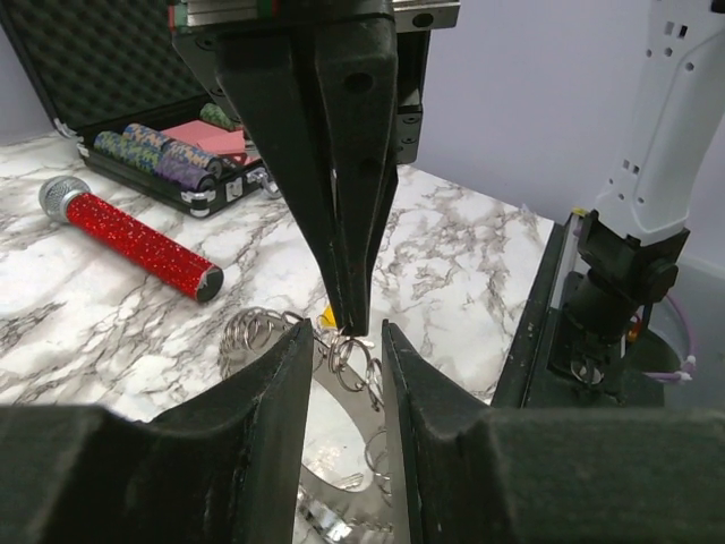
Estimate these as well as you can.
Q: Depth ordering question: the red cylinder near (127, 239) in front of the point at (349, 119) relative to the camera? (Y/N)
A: N
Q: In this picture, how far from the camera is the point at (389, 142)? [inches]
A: approx. 6 inches
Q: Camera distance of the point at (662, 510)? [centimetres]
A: approx. 3 centimetres
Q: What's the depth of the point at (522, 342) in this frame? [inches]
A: approx. 19 inches
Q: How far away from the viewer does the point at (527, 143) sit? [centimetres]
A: approx. 72 centimetres
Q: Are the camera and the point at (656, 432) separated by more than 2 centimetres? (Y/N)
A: Y
